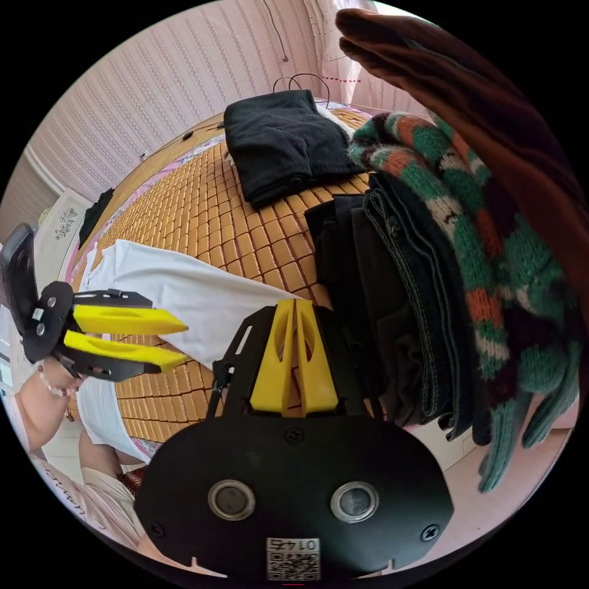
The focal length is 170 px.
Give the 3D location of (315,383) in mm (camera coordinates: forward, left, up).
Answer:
(66, -8, -34)

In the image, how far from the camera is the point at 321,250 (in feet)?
0.588

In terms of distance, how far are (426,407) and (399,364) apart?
0.039m

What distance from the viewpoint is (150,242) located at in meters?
0.306

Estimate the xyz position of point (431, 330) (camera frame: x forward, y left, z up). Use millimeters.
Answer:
(91, -88, -19)

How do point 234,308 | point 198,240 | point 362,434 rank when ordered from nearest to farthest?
point 362,434 < point 234,308 < point 198,240

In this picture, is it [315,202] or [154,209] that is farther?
[154,209]

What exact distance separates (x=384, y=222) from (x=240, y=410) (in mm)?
165

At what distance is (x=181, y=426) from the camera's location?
6.70 inches

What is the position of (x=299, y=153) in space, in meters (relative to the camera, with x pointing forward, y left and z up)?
(0.209, -0.004, 0.229)

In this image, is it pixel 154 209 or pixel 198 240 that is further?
pixel 154 209

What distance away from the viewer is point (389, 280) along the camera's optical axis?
5.08 inches

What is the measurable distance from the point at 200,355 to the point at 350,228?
8.86 inches

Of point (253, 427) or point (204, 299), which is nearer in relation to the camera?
point (253, 427)

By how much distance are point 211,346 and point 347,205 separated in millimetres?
233

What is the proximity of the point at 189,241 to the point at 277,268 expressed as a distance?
0.191 m

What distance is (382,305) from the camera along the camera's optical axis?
12.9 cm

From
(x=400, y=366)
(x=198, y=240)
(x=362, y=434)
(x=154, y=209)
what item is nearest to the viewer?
(x=362, y=434)

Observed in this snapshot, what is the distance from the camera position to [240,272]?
8.77 inches

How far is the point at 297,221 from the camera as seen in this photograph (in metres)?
0.232

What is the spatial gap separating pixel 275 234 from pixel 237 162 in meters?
0.187

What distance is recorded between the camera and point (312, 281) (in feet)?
0.651

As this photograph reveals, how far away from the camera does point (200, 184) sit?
33.6cm
